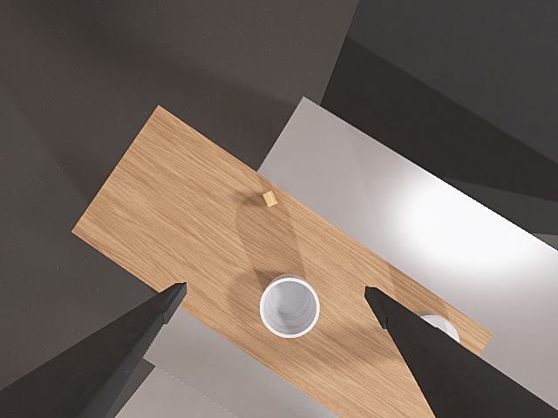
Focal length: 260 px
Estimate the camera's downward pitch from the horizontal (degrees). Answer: 90°
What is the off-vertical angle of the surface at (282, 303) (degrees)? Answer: 90°
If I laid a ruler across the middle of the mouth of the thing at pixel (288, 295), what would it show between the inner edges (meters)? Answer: 0.076m
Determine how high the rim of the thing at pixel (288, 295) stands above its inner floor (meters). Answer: 0.058m
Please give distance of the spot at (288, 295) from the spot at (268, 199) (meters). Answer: 0.167m
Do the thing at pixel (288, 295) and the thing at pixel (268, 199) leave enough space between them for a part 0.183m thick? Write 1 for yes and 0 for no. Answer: 0
